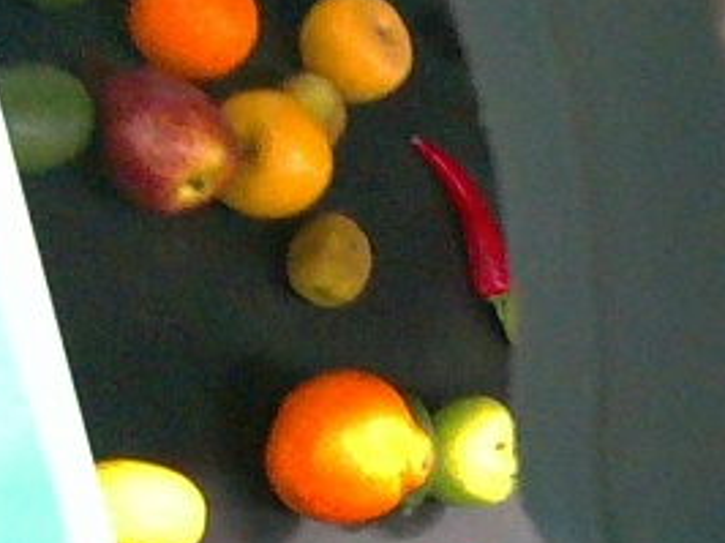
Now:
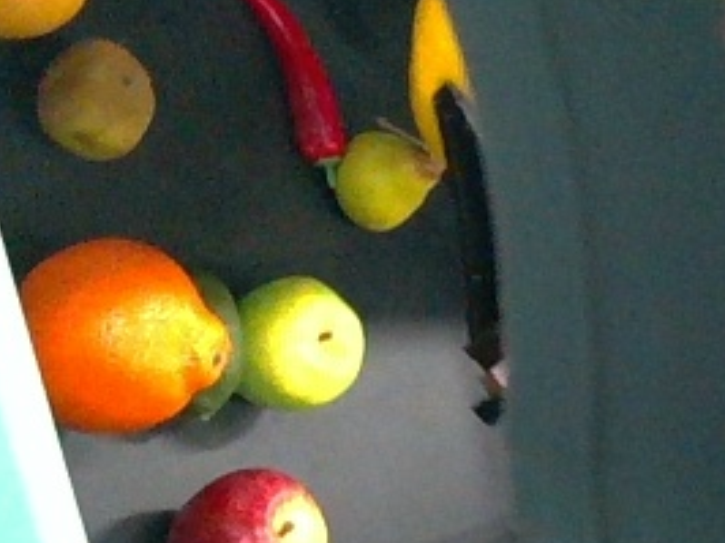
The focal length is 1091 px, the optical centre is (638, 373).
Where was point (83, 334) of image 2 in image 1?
[322, 443]
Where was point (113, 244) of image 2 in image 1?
[344, 373]
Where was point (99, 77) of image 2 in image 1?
[333, 243]
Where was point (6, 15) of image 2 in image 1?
[273, 201]
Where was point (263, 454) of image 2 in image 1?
[452, 542]
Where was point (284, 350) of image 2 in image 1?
[467, 457]
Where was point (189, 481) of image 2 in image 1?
out of view
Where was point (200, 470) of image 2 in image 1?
out of view
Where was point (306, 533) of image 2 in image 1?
out of view
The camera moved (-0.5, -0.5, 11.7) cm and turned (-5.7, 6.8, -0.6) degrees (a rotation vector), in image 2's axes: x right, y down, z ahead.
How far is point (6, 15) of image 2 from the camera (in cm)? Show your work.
Same point in image 1: (273, 201)
Lens distortion: too large to triangulate
Depth ≈ 49.9 cm
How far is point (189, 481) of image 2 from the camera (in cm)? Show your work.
Same point in image 1: out of view, so can't triangulate
Depth ≈ 58.1 cm
